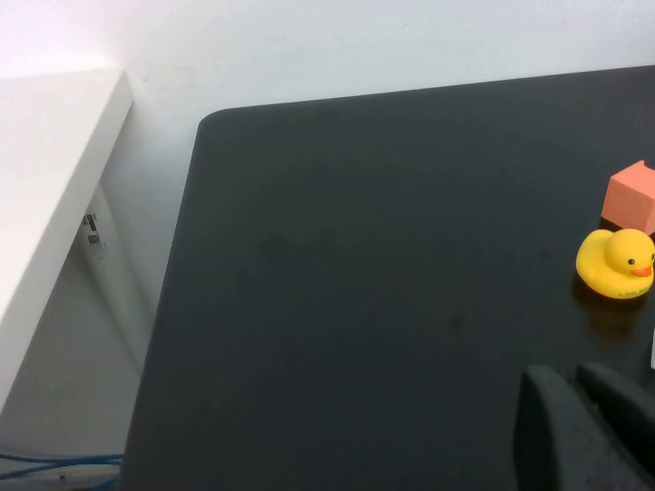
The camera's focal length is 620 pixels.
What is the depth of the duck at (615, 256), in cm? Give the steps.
True size ≈ 4.5 cm
Edges: (615, 232), (615, 298)
Apparent size = 298 - 232 = 66 px
Distance from the camera = focal length * true size / apparent size = 620 * 4.5 / 66 = 42.3 cm
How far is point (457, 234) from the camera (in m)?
0.51
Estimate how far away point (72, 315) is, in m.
0.89
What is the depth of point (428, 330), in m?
0.43
